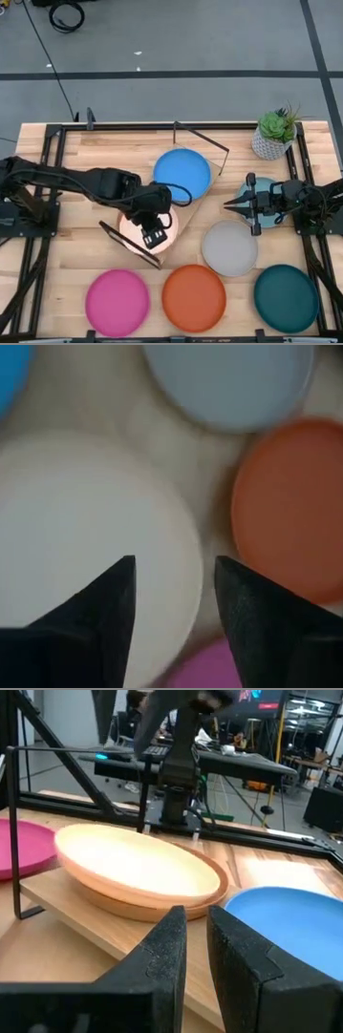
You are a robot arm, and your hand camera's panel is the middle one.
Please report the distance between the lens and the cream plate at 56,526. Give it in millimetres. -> 242 mm
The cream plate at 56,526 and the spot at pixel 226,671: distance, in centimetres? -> 24.0 cm
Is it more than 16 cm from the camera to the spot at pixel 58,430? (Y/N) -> Y
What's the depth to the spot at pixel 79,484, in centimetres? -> 24.7 cm
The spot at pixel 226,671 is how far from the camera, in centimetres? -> 33.7 cm
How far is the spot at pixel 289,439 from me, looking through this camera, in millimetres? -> 333 mm
